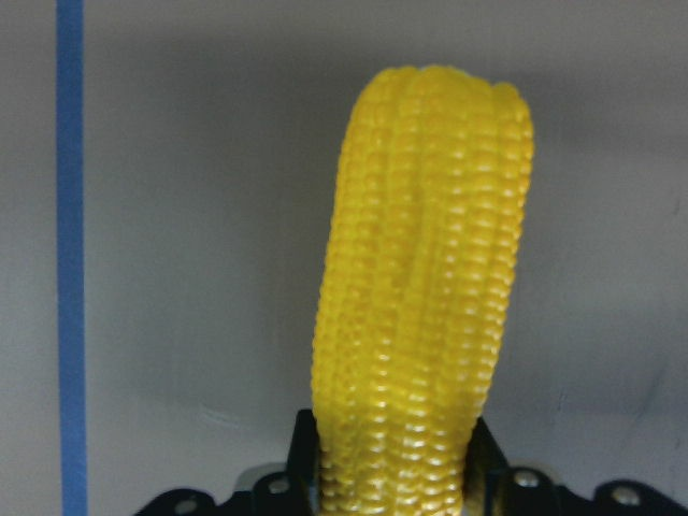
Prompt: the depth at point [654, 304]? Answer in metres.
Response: 0.171

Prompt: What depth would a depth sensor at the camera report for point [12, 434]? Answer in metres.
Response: 0.181

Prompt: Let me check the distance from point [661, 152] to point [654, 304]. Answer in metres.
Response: 0.052

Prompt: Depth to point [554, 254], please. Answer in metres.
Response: 0.171

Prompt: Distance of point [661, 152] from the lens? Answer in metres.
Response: 0.168

